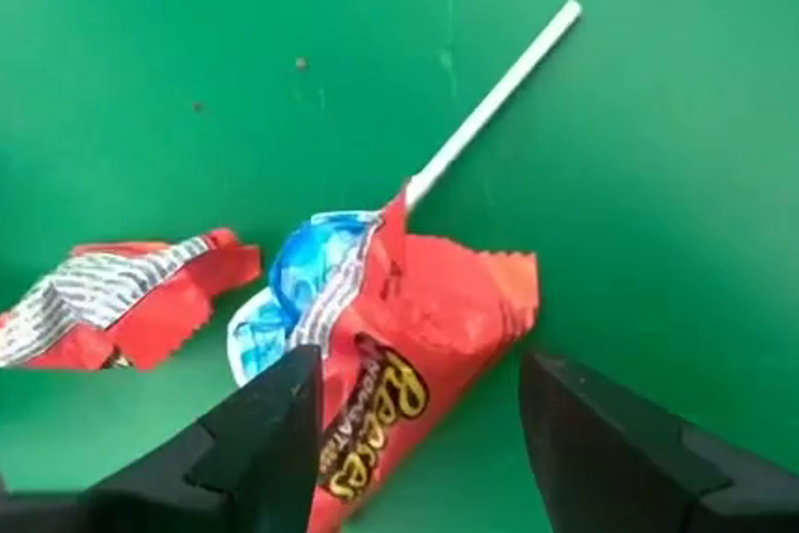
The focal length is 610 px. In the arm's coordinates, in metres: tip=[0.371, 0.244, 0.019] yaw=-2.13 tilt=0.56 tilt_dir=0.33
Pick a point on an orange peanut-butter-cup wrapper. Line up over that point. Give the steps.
Orange peanut-butter-cup wrapper: at (380, 394)
Where the gripper would land: (426, 373)
Offset right in the picture ~ -0.003 m
Offset up in the picture ~ -0.002 m
Picture right, in the arm's axes = (cos(yaw), sin(yaw)) = (cos(-2.13), sin(-2.13)) = (-0.531, -0.848)
Picture up, in the arm's axes = (-sin(yaw), cos(yaw)) = (0.848, -0.531)
Move = offset right * picture right + offset up * picture up = -0.003 * (-0.531, -0.848) + (-0.002) * (0.848, -0.531) = (0.000, 0.004) m
Goal = tip + move = (0.371, 0.244) + (0.000, 0.004) = (0.371, 0.248) m
Length of the move = sqrt(0.000**2 + 0.004**2) = 0.004 m
Lined up before the move (within 0.02 m)? 0.004 < 0.02, so yes
